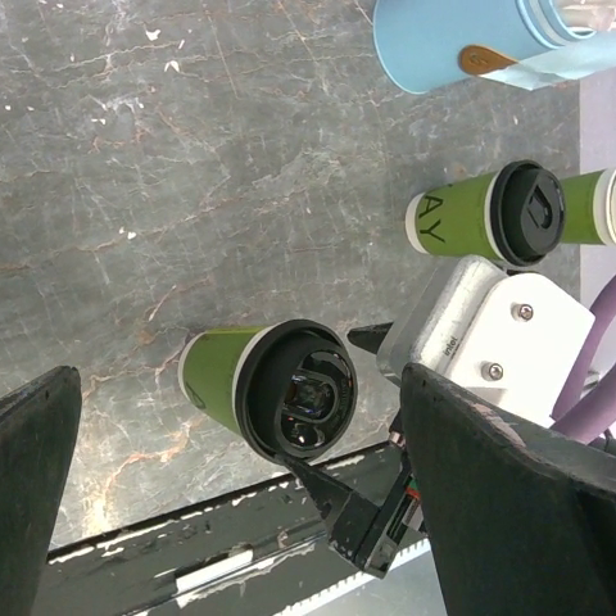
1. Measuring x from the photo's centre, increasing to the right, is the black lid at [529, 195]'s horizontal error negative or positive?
positive
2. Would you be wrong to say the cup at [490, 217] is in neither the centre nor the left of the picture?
no
